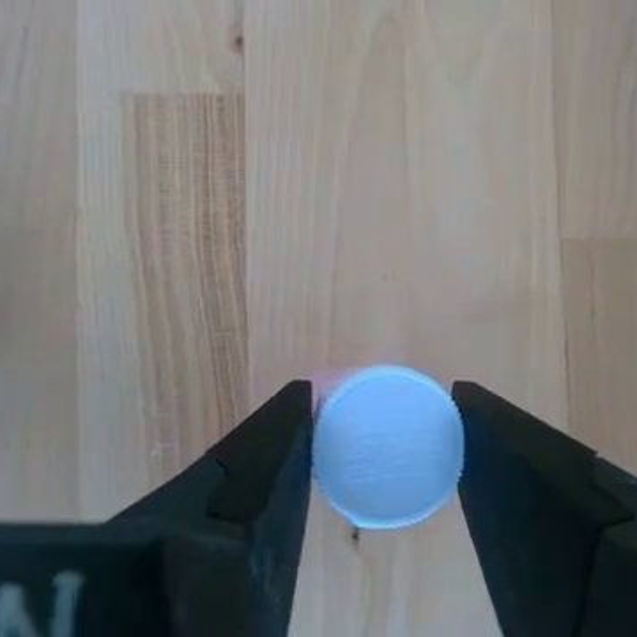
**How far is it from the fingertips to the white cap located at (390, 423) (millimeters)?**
10 millimeters.

